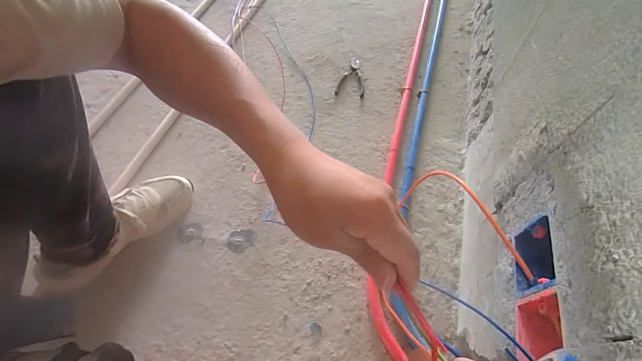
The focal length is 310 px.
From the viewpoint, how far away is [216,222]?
2.124 feet

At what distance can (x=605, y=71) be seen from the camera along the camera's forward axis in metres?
0.297

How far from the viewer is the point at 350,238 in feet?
0.720

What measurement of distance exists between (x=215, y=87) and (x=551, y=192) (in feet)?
1.218

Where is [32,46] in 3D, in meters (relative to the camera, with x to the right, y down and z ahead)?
(-0.201, -0.093, 0.213)

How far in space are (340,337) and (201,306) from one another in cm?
25.4

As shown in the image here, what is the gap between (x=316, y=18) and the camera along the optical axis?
41.11 inches

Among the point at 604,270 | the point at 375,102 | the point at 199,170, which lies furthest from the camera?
the point at 375,102

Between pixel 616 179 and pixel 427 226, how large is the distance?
0.389 meters

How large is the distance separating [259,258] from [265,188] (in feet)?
0.525

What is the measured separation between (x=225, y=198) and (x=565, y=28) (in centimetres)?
64.2

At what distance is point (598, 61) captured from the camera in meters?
0.312

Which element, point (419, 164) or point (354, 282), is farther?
point (419, 164)

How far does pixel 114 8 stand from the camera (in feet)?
0.856

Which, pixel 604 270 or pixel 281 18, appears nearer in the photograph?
pixel 604 270

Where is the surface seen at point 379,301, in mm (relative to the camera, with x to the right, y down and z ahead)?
(105, 218, 552)

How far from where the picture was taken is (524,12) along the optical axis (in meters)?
0.549

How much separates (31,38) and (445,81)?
87.5 cm

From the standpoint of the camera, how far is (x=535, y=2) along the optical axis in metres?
0.515

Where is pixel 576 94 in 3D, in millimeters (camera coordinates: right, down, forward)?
(279, -94, 335)

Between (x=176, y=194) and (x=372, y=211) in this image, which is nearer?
(x=372, y=211)

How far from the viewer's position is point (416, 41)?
956mm

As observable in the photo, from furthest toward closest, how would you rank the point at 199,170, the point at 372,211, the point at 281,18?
the point at 281,18
the point at 199,170
the point at 372,211
